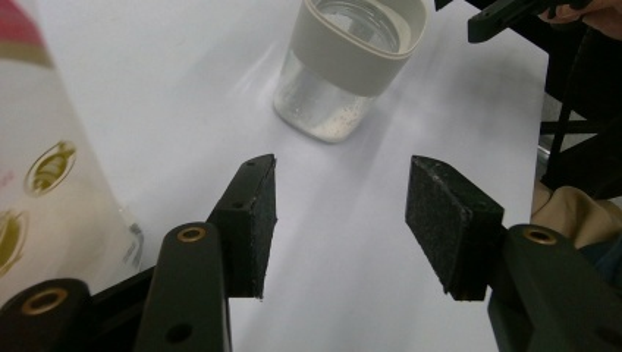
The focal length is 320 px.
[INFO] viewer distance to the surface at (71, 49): 0.235m
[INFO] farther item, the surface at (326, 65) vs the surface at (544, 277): The surface at (326, 65)
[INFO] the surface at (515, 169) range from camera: 0.317m
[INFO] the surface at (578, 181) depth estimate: 0.472m
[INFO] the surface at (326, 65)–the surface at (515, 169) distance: 0.240m
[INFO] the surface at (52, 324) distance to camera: 0.050m
